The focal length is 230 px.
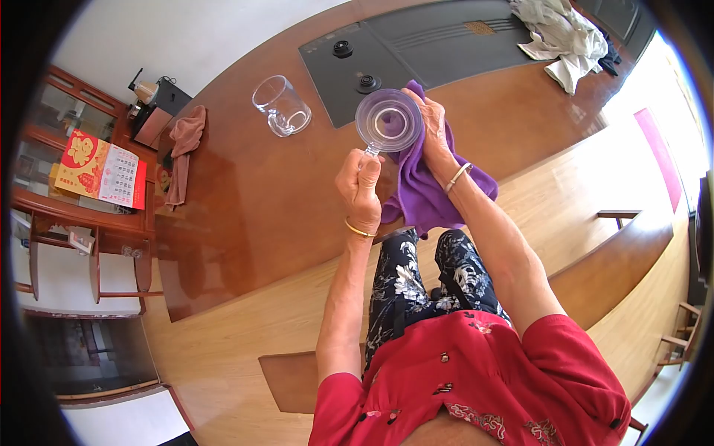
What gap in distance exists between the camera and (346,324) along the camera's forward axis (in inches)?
13.19

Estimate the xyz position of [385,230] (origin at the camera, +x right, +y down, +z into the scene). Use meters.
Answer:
(0.037, 0.005, 0.392)

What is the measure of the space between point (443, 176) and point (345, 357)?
306 mm

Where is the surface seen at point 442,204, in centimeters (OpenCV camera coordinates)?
(12.0, -3.6, 33.6)

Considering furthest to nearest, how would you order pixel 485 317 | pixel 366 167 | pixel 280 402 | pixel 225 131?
pixel 280 402 → pixel 225 131 → pixel 485 317 → pixel 366 167

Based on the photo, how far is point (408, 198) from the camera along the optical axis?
0.34 meters

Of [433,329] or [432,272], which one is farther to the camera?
[432,272]

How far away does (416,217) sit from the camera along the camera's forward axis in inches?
13.33

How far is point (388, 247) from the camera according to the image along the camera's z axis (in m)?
0.62

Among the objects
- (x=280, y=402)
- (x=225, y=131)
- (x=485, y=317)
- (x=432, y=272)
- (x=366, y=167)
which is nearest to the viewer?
(x=366, y=167)

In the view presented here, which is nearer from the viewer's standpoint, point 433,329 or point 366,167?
point 366,167

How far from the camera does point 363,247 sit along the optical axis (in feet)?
1.08

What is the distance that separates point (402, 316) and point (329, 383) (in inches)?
10.21

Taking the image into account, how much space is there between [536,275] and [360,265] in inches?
9.77

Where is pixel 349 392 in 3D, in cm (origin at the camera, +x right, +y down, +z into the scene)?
(-1.9, 22.1, 25.2)

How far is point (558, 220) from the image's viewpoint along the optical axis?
0.82 meters

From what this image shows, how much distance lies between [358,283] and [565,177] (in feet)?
3.99

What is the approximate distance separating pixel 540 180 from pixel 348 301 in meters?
1.13

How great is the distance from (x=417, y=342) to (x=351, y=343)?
10.9 cm

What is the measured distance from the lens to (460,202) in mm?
306

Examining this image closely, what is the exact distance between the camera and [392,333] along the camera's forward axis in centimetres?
45.6

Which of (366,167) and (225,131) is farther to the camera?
(225,131)

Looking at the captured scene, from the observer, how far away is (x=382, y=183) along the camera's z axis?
0.45 metres
